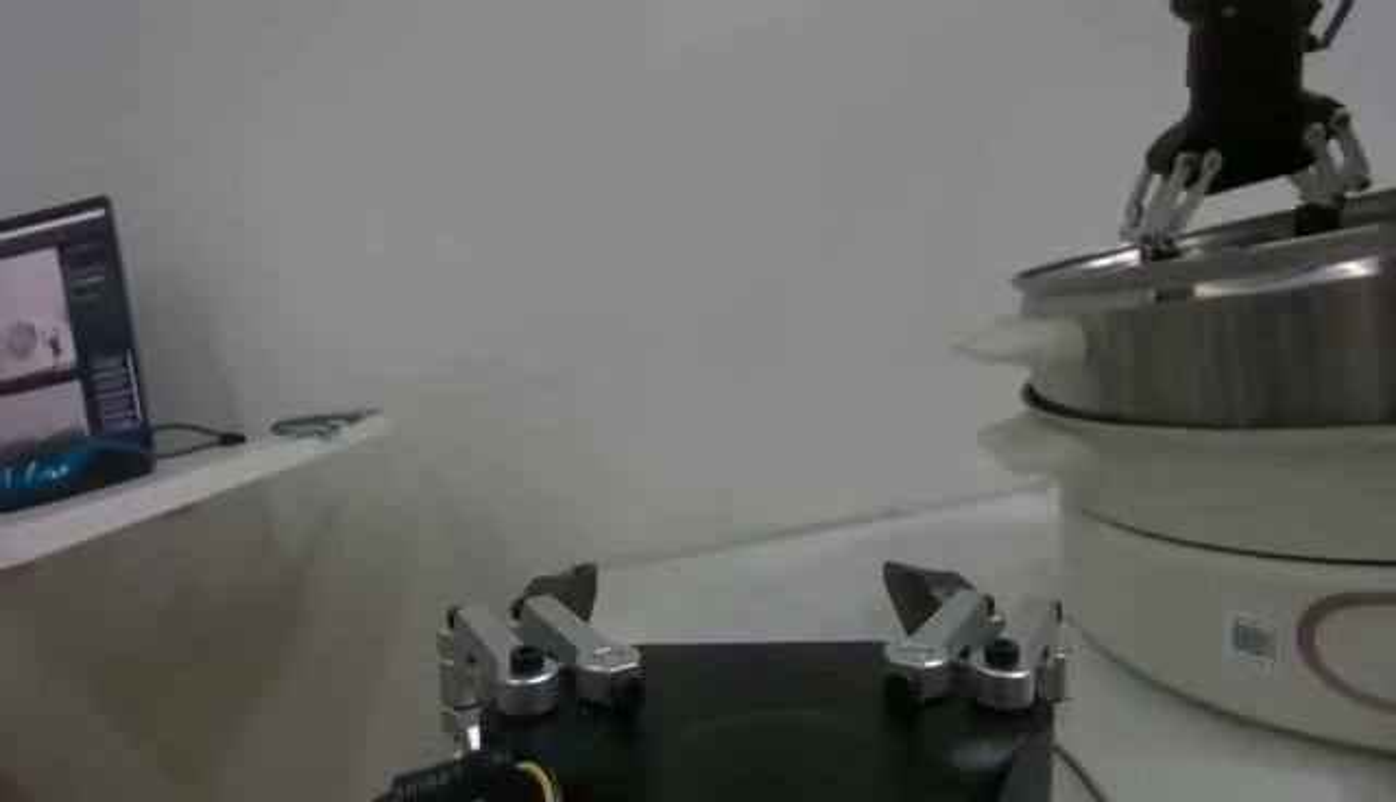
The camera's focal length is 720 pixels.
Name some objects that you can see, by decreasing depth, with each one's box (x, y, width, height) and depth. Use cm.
1. laptop: [0, 198, 153, 301], 68.9 cm
2. blue computer mouse: [0, 436, 155, 76], 47.8 cm
3. white electric cooker: [964, 192, 432, 560], 30.5 cm
4. stainless steel steamer pot: [966, 192, 430, 237], 28.5 cm

